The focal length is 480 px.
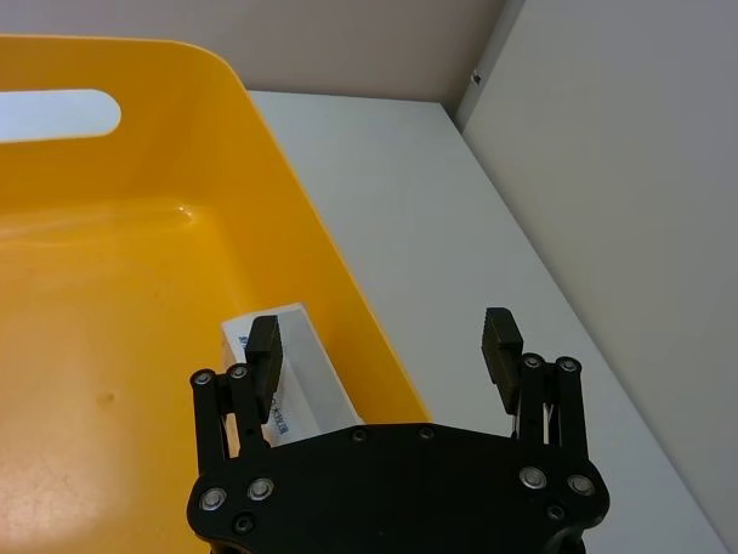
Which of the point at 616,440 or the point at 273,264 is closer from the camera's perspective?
the point at 273,264

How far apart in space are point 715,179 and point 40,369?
0.424 m

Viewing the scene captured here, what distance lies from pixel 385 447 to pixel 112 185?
10.45 inches

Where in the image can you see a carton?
[306, 371]

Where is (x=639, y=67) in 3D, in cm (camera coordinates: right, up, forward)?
(20.6, 16.0, 35.7)

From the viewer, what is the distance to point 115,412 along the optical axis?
0.243 metres

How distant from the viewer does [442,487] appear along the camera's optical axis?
0.106 m

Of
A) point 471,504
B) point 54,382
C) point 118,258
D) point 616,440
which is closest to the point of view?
point 471,504

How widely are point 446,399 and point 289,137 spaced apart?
25.9 cm

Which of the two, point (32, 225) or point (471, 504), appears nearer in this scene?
point (471, 504)

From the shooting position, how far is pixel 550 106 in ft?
1.432

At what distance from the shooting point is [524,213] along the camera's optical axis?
0.474 metres

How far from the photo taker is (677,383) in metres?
0.351

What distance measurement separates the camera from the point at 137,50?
25.1 cm

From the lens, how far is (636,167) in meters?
0.367

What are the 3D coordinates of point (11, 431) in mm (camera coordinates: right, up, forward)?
(-169, -73, 225)

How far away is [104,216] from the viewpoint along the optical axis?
30.2cm

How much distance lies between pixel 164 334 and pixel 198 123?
12.7 centimetres
